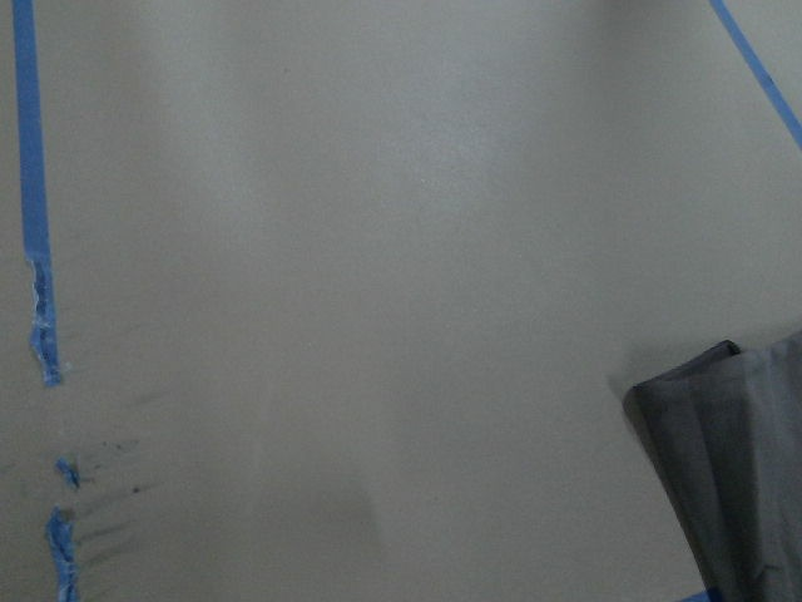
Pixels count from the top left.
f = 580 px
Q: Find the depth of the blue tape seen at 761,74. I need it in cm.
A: 35.1 cm
